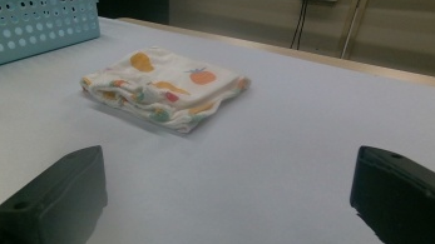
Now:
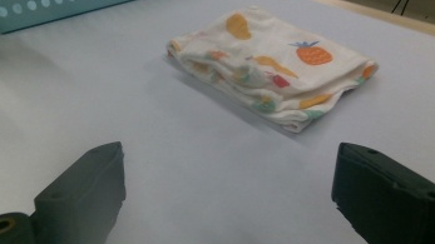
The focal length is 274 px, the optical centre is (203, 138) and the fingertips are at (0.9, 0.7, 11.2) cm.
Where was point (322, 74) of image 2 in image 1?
[207, 89]
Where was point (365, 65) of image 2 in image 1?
[238, 79]
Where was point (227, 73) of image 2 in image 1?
[128, 94]
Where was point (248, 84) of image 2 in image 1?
[145, 101]
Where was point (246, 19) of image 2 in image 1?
[148, 56]
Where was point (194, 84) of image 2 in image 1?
[106, 110]
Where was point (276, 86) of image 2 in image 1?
[169, 101]
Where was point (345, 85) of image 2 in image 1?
[223, 95]
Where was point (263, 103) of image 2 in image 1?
[157, 113]
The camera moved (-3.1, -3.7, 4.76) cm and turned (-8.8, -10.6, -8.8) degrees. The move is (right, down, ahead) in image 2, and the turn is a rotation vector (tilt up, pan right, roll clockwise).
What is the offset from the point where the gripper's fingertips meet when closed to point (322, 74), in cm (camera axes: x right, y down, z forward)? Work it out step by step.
Same point in image 1: (207, 89)
Lens distortion: small
With the camera's turn undone = (207, 89) rotated by (8.8, 10.6, 8.8) degrees = (271, 48)
Parallax in x = 271 - 322 = -51 px
Pixels from centre = 271 - 203 = 68 px
Depth = (focal length * move right - pixels from centre * move ahead) / parallax = (274 * (-3.1) - 68 * 4.76) / (-51) = (-849.4 - 323.68) / (-51) = -1173.08 / (-51) = 23.0 cm
Right of the camera = (x - centre x) * depth / focal length = (322 - 203) * 23.0 / 274 = 10.0 cm
Down from the camera = (y - centre y) * depth / focal length = (74 - 138) * 23.0 / 274 = -5.4 cm
Offset = (right, down, depth) - fingertips = (10.0, -5.4, 23.0) - (0.9, 0.7, 11.2) = (9.1, -6.1, 11.8) cm
If I closed now, would that point be between the fingertips? no
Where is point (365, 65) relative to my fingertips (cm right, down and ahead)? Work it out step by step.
Same point in image 1: (238, 79)
Lens distortion: small
With the camera's turn undone = (238, 79) rotated by (8.8, 10.6, 8.8) degrees = (307, 40)
Parallax in x = 307 - 365 = -58 px
Pixels from centre = 307 - 203 = 104 px
Depth = (focal length * move right - pixels from centre * move ahead) / parallax = (274 * (-3.1) - 104 * 4.76) / (-58) = (-849.4 - 495.04) / (-58) = -1344.44 / (-58) = 23.2 cm
Right of the camera ≈ 13.9 cm
Down from the camera ≈ -6.2 cm
Offset = (right, down, depth) - fingertips = (13.9, -6.2, 23.2) - (0.9, 0.7, 11.2) = (13.0, -6.9, 12.0) cm
If I closed now, would that point be between the fingertips? no
